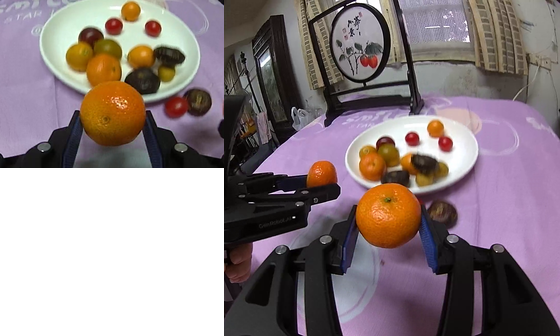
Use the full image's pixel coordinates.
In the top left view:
how far is it the dark brown fruit at (x=198, y=102) to the red tomato at (x=176, y=107)
Use cm. Number only.

3.7

Jaw opening for the orange mandarin at (x=113, y=113)? Use cm. Number only.

4.2

Between the white oval plate at (x=61, y=26) and the orange mandarin at (x=113, y=113), what's the distance? Use cm. Number only.

23.1

Which is closest to the camera between the white oval plate at (x=61, y=26) and the dark brown fruit at (x=198, y=102)?

dark brown fruit

Compute the depth of the red tomato at (x=176, y=107) in camera coordinates. Use cm. Number only.

19.9

